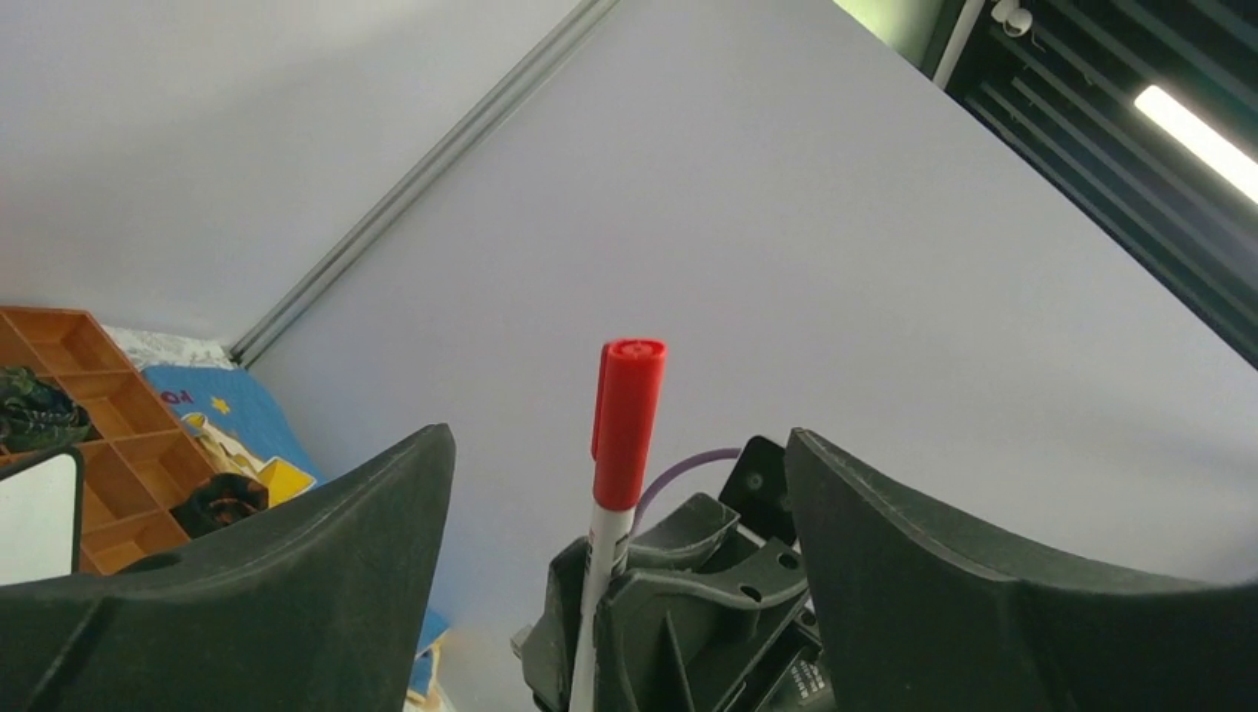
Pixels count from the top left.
To grasp the red cap at pixel (631,371), what opening width is needed, in mm? Just the number.
Answer: 11
